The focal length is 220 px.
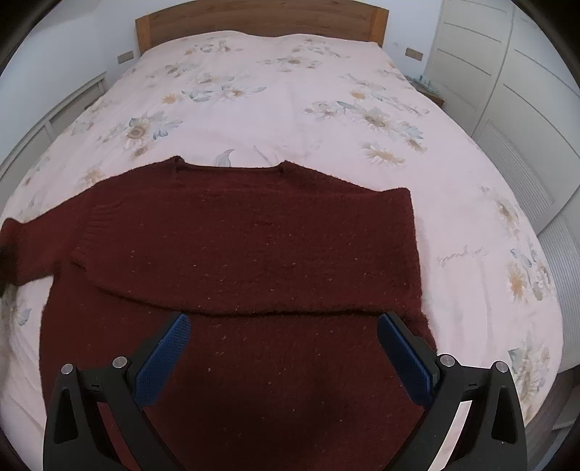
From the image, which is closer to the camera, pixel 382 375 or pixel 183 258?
pixel 382 375

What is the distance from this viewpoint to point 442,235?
0.268m

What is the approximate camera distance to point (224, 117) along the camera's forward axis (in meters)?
0.403

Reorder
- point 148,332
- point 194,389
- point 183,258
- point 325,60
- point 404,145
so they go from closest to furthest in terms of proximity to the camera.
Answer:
point 194,389, point 148,332, point 183,258, point 404,145, point 325,60

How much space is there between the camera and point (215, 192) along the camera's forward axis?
0.866 feet

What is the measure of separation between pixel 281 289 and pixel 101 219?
0.276 m

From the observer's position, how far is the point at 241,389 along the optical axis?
16.4 cm

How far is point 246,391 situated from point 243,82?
0.751 metres

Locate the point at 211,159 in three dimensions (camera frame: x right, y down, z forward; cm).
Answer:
(-11.6, -13.6, 31.7)

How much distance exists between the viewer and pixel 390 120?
45.4 cm

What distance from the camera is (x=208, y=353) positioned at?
0.585 ft

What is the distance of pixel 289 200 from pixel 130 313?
223 millimetres

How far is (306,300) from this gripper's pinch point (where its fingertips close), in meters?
0.078

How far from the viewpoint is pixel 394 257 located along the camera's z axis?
22.4cm

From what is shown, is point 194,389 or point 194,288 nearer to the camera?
point 194,389

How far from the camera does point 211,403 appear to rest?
0.154m

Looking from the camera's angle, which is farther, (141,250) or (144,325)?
(141,250)

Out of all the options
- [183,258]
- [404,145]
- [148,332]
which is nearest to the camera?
[148,332]

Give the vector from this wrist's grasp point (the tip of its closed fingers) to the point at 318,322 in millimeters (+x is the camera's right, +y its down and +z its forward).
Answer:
(29, 34, 71)

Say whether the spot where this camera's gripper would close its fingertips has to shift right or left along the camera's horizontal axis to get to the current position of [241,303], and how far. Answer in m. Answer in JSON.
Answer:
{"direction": "left", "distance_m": 0.043}

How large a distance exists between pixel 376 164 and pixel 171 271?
1.111ft

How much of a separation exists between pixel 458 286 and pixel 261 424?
281mm

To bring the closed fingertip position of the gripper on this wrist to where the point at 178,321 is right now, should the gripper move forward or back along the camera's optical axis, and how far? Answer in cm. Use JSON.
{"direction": "back", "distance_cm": 3.6}

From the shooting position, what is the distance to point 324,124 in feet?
1.306

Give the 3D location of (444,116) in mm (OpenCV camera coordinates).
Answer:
(601, -498, 582)

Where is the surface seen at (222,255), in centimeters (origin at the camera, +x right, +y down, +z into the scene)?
(-6.6, 0.9, 22.5)

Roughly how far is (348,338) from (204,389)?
5.54 inches
